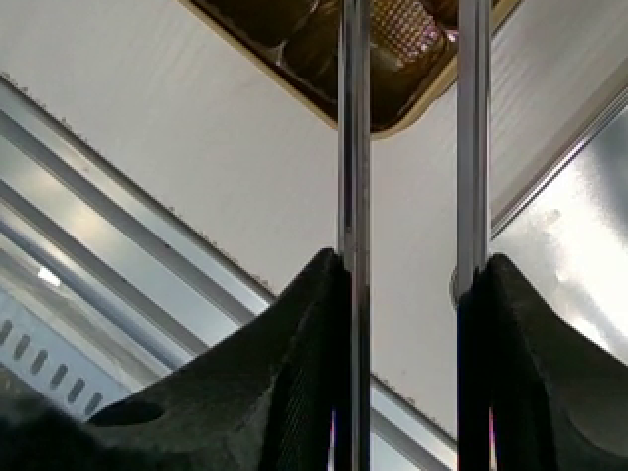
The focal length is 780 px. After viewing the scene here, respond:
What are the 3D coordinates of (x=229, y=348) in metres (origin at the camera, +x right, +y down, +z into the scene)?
(-0.010, 0.014, 0.099)

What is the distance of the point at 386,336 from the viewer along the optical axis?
1.089 ft

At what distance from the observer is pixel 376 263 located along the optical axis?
321 millimetres

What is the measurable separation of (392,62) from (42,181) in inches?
7.42

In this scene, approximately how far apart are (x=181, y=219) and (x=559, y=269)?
0.161m

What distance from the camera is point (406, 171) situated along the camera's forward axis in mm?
301

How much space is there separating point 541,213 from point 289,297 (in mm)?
189

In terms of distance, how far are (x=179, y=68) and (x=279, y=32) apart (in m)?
0.083

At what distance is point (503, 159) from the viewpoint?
0.284 metres

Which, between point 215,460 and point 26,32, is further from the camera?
point 26,32

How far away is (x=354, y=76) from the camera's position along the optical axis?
13.9 centimetres

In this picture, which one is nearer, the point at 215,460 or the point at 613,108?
the point at 215,460

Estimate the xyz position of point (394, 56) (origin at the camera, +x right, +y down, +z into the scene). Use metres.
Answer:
(0.026, -0.059, 0.251)

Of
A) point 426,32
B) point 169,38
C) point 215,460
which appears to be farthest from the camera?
point 169,38

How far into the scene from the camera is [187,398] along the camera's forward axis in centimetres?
8.3

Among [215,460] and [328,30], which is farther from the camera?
[328,30]

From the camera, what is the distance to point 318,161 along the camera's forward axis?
31.3cm

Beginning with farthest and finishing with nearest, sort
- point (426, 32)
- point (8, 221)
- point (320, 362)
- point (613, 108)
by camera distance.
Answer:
1. point (8, 221)
2. point (613, 108)
3. point (426, 32)
4. point (320, 362)

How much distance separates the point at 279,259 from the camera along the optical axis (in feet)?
1.106

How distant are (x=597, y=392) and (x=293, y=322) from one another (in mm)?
42

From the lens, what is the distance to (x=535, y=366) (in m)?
0.089

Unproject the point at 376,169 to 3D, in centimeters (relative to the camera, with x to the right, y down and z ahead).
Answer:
(2.5, -2.6, 30.6)

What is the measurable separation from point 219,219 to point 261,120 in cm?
5.0
